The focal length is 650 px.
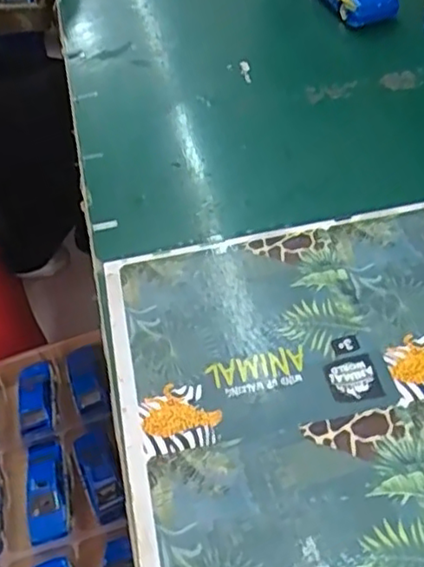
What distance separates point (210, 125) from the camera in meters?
0.523

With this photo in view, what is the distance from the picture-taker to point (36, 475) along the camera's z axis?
0.834 meters

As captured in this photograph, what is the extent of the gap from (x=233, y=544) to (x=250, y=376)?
3.73 inches

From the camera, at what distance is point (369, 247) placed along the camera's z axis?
1.421 feet

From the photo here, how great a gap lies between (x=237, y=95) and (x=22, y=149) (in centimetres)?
42.2

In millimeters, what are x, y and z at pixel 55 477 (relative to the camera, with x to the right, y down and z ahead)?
(-198, 244, 823)

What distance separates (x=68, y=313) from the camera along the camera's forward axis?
117.0cm

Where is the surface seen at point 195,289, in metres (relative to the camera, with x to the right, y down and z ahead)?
(-0.011, 0.004, 0.418)

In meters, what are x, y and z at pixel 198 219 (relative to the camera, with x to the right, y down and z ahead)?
(-0.009, -0.045, 0.453)

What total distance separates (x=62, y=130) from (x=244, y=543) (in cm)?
69.2

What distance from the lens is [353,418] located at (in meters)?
0.356

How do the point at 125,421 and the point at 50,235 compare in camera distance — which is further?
the point at 50,235

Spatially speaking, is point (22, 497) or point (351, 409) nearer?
point (351, 409)

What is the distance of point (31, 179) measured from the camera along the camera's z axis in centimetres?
92.4

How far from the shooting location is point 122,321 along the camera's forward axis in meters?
0.408

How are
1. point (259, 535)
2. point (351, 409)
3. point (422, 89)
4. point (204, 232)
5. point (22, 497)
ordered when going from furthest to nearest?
point (22, 497) → point (422, 89) → point (204, 232) → point (351, 409) → point (259, 535)

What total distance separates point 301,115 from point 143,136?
129 millimetres

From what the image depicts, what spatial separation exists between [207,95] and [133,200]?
140 millimetres

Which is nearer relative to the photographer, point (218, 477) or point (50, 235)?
point (218, 477)

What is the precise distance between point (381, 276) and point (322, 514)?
0.524 ft

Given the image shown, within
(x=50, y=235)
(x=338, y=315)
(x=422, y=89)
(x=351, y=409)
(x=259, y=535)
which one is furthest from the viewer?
(x=50, y=235)

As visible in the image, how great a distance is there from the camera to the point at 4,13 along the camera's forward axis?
1.076m

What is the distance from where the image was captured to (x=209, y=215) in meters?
0.457
